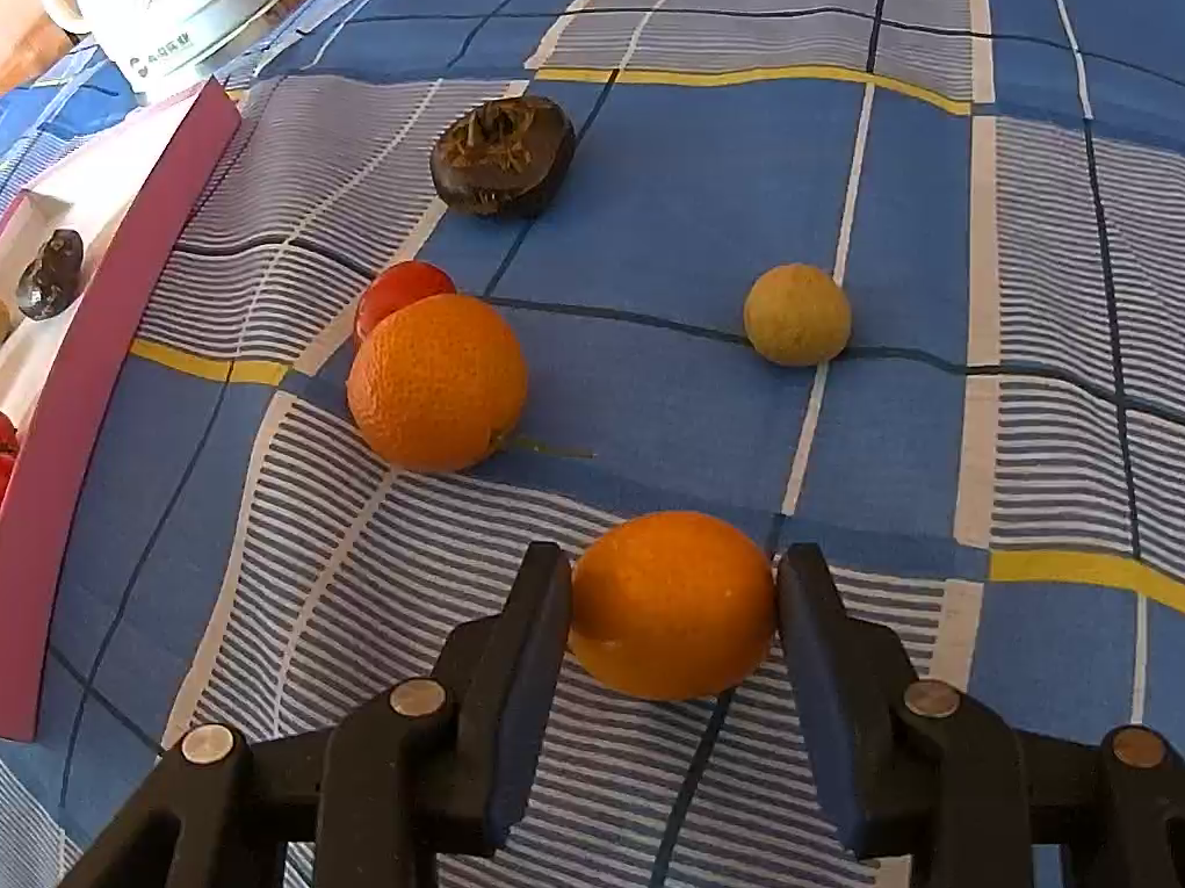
[request] which is tinier in reality, the dark brown fruit at (503,152) or the small yellow fruit at (796,315)?
[reply] small yellow fruit
[request] Measured from the camera's view, what's the offset of the dark brown fruit at (503,152) from the small yellow fruit at (796,315) in left/right, up/down and forward/back? Report lengths in cm.
[reply] 7.9 left; 5.3 up; 4.5 forward
[request] Taking the bigger orange at (436,382) as the fixed target, in which direction, right or left, must the small yellow fruit at (796,315) travel within the frame?
[reply] left
[request] Which direction on screen, down or up, brings the bigger orange at (436,382) to the dark brown fruit at (503,152)?
[reply] up
